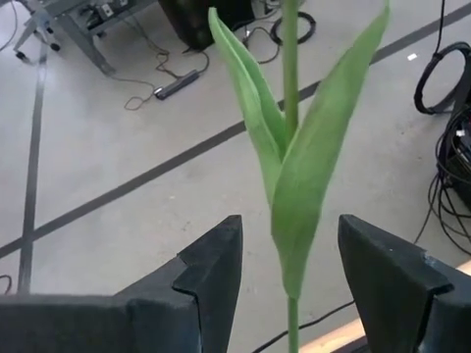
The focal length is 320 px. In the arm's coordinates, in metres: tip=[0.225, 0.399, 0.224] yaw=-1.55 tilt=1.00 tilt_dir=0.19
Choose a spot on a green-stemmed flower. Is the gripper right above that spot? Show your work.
Green-stemmed flower: pixel (296, 150)
Spot straight below the gripper: (293, 240)
Error right in the picture ≈ 0.007 m
Error up in the picture ≈ 0.019 m
Picture right, in the arm's axes = (cos(yaw), sin(yaw)) = (cos(-1.55), sin(-1.55)) = (0.021, -1.000)
Picture up, in the arm's axes = (-sin(yaw), cos(yaw)) = (1.000, 0.021)
Move = error right × picture right + error up × picture up = 0.007 × (0.021, -1.000) + 0.019 × (1.000, 0.021) = (0.019, -0.007) m
Goal = tip + move = (0.225, 0.399) + (0.019, -0.007) = (0.244, 0.392) m
Distance to move = √(0.019² + (-0.007)²) = 0.02025 m
Lined up (within 0.02 m)? 0.02025 ≥ 0.02, so no
